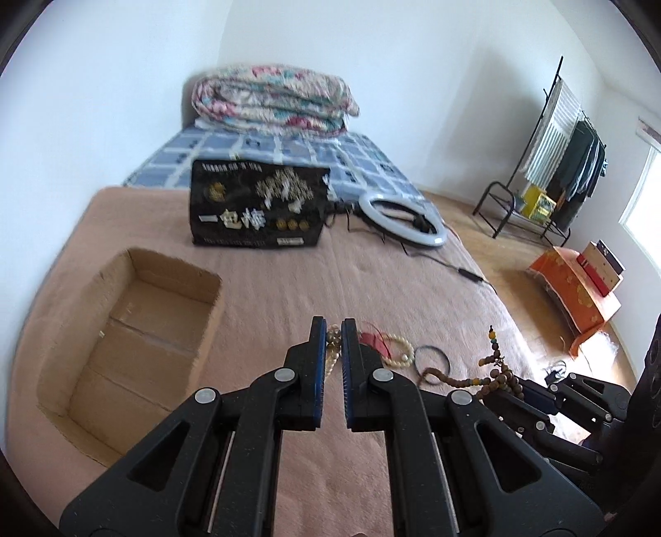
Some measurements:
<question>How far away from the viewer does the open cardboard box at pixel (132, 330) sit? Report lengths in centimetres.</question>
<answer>about 24.7 centimetres</answer>
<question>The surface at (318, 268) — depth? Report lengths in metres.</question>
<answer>about 0.447 metres</answer>
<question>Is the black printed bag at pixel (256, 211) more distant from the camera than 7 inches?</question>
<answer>yes</answer>
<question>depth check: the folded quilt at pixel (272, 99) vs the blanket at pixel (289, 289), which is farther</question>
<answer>the folded quilt</answer>
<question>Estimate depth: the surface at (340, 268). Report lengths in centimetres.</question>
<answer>about 46.3 centimetres</answer>
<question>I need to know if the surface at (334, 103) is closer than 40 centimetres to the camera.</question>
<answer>no</answer>
